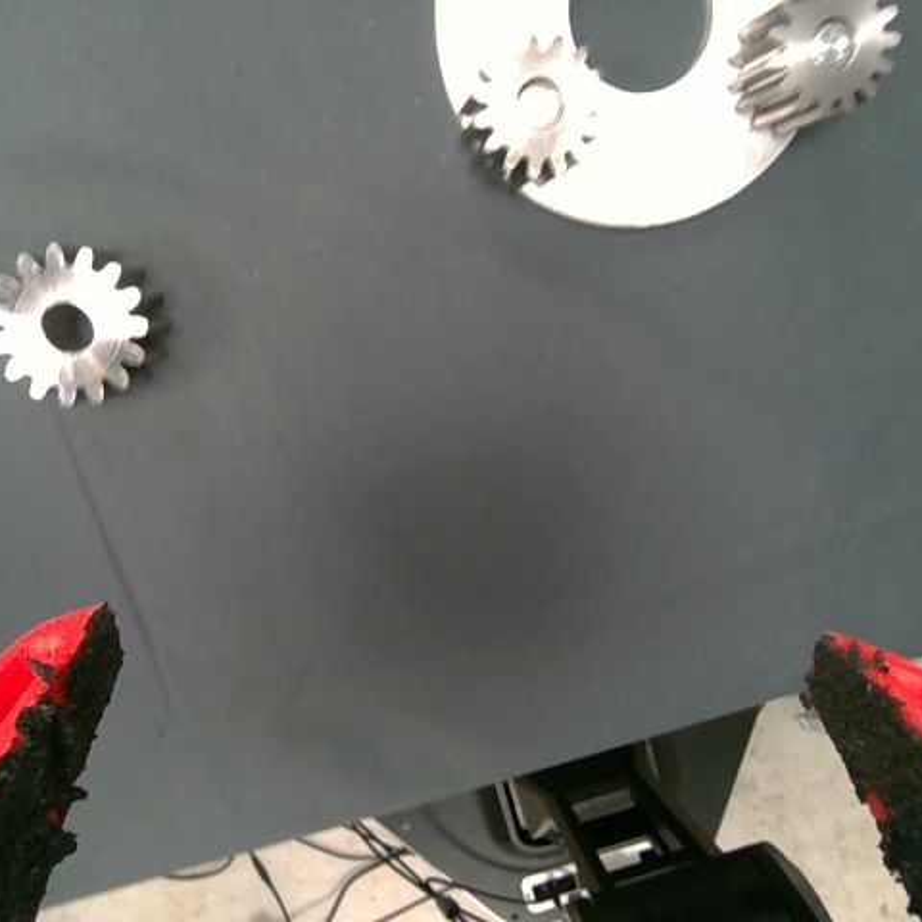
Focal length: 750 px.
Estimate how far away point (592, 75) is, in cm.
25.2
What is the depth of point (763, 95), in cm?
25.4
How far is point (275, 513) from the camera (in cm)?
28.9
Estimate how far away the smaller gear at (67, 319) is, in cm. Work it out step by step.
Actual span ~ 4.8 cm
Endpoints: (67, 262), (67, 406)
Span in the image = 406 - 262 = 144 px
Depth = focal length * actual span / span in the image = 750 * 4.8 / 144 = 25.0 cm
